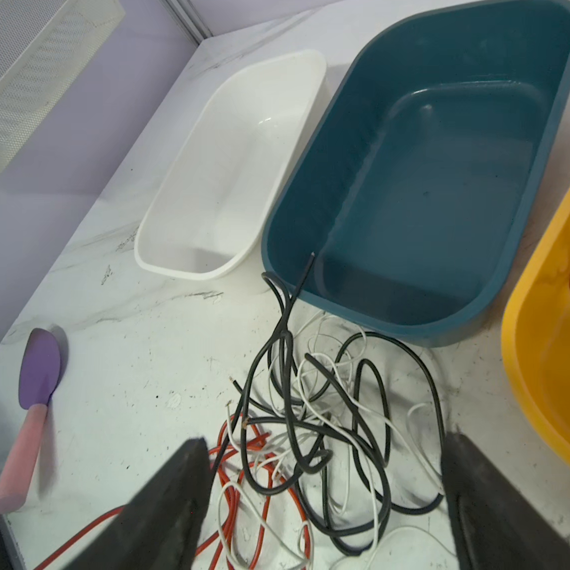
Is the part of the teal bin at x=405, y=199 lost if only the right half of the frame is kept?
No.
Starting at the middle of the photo, does the path to the teal bin at x=405, y=199 head towards or away from the left border?
Away from.
